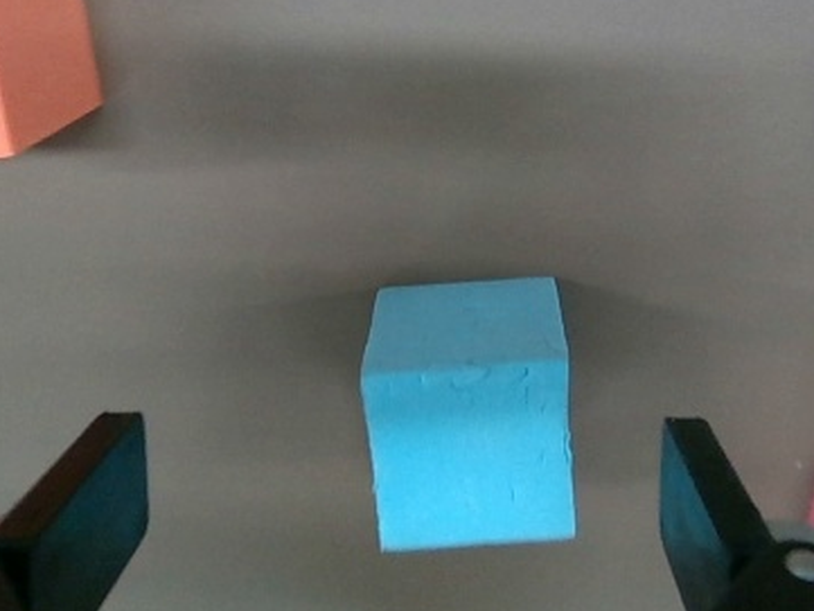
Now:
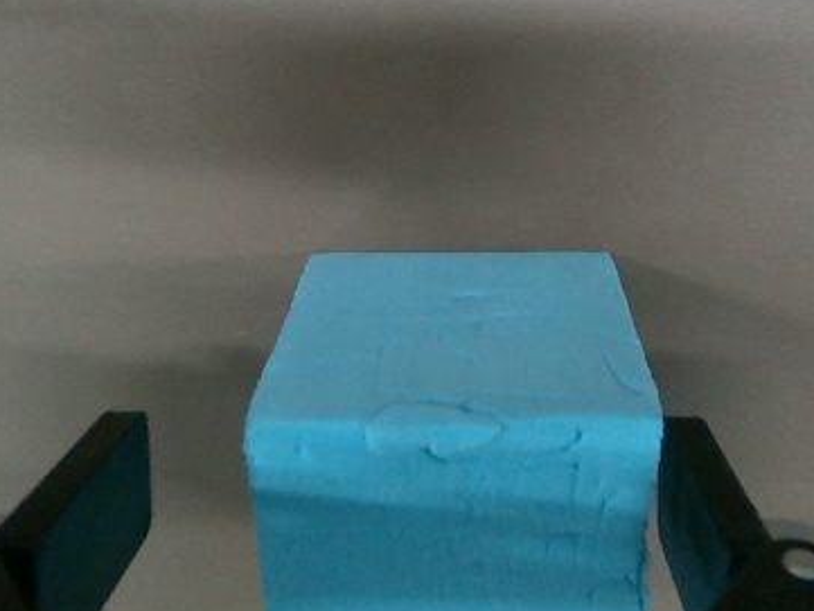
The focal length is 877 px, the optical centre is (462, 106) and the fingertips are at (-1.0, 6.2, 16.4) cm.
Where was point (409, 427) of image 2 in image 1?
[443, 373]
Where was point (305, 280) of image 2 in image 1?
[378, 304]
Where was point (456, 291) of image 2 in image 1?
[463, 304]
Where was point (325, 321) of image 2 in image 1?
[394, 324]
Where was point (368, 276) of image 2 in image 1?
[414, 299]
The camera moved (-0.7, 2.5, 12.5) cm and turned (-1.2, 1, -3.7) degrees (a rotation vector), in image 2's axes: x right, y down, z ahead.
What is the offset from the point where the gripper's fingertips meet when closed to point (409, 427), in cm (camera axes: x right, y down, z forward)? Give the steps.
Same point in image 1: (443, 373)
Lens distortion: small
Without the rotation = (443, 373) rotated by (1.2, -1, 3.7) degrees = (411, 351)
Disparity in y = 351 − 427 = -76 px
Pixels from centre = 351 − 106 = 245 px
Depth = (focal length × move down − pixels from centre × move ahead) / disparity = (877 × 2.5 − 245 × 12.5) / (-76) = (2192.5 − 3062.5) / (-76) = -870 / (-76) = 11.4 cm
Right of the camera = (x − centre x) × depth / focal length = (409 − 462) × 11.4 / 877 = -0.7 cm
Down from the camera = (y − centre y) × depth / focal length = (427 − 106) × 11.4 / 877 = 4.2 cm
From the fingertips = (right, down, depth) − fingertips = (-0.7, 4.2, 11.4) − (-1.0, 6.2, 16.4) = (0.3, -2.0, -5.0) cm
Would closing now pinch that exact spot? no
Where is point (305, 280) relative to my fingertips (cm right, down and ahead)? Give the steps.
Same point in image 1: (378, 304)
Lens distortion: small
Without the rotation = (378, 304) rotated by (1.2, -1, 3.7) degrees = (351, 279)
Disparity in x = 351 − 305 = 46 px
Pixels from centre = 351 − 462 = -111 px
Depth = (focal length × move right − pixels from centre × move ahead) / disparity = (877 × (-0.7) − (-111) × 12.5) / 46 = (-613.9 − (-1387.5)) / 46 = 773.6 / 46 = 16.8 cm
Right of the camera = (x − centre x) × depth / focal length = (305 − 462) × 16.8 / 877 = -3.0 cm
Down from the camera = (y − centre y) × depth / focal length = (280 − 106) × 16.8 / 877 = 3.3 cm
From the fingertips = (right, down, depth) − fingertips = (-3.0, 3.3, 16.8) − (-1.0, 6.2, 16.4) = (-2.0, -2.9, 0.4) cm
Would closing now pinch that exact spot? no
